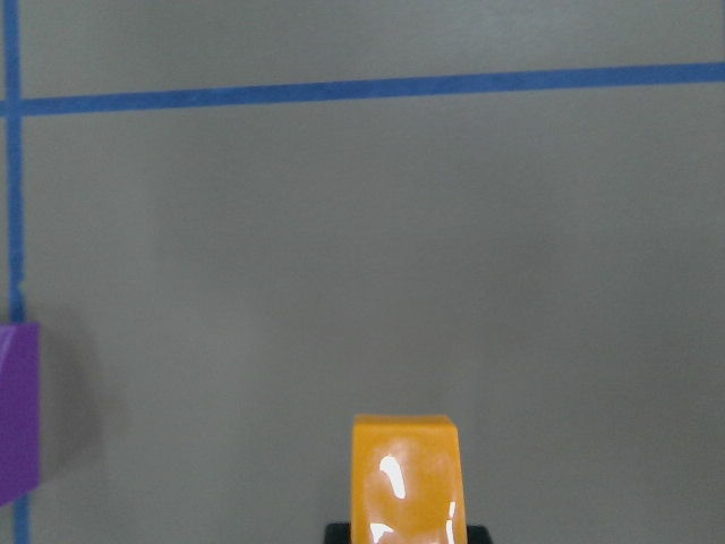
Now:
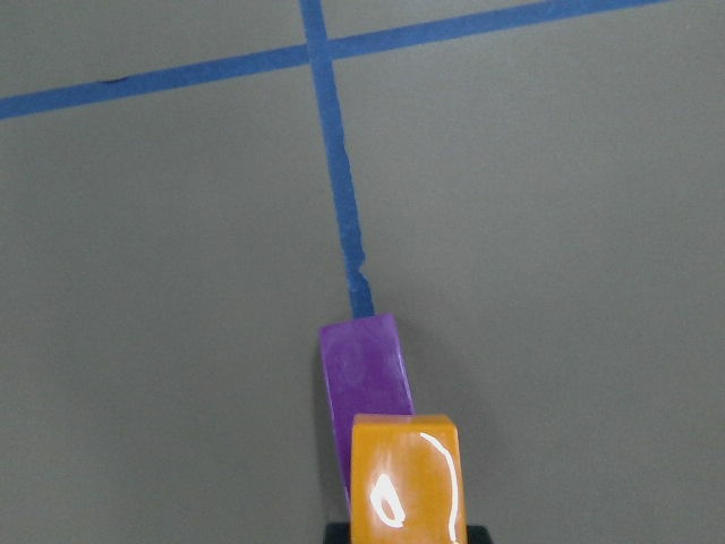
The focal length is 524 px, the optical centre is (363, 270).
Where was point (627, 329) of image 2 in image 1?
[203, 362]
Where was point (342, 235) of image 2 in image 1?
[11, 257]
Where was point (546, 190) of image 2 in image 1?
[163, 245]
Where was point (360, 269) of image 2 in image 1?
[19, 285]
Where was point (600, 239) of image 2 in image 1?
[197, 290]
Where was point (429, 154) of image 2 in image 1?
[82, 203]
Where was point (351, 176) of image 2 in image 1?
[23, 212]
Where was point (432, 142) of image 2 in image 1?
[85, 193]
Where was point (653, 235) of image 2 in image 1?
[237, 293]
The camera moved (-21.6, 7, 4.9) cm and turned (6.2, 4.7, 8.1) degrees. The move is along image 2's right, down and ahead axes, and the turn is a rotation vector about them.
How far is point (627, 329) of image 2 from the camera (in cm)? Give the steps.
Match in image 1: (203, 362)
Lens distortion: small
With the camera's turn undone = (203, 362) rotated by (-6.2, -4.7, -8.1) degrees = (169, 452)
Disparity in x = 169 - 627 = -458 px
Pixels from centre = 169 - 363 = -194 px
Depth = (focal length · move right - pixels from centre · move ahead) / disparity = (524 · (-21.6) - (-194) · 4.9) / (-458) = (-11318.4 - (-950.6)) / (-458) = -10367.8 / (-458) = 22.6 cm
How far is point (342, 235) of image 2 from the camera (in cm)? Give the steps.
Match in image 1: (11, 257)
Lens distortion: small
With the camera's turn undone = (11, 257) rotated by (-6.2, -4.7, -8.1) degrees = (-53, 371)
Disparity in x = -53 - 342 = -395 px
Pixels from centre = -53 - 363 = -416 px
Depth = (focal length · move right - pixels from centre · move ahead) / disparity = (524 · (-21.6) - (-416) · 4.9) / (-395) = (-11318.4 - (-2038.4)) / (-395) = -9280 / (-395) = 23.5 cm
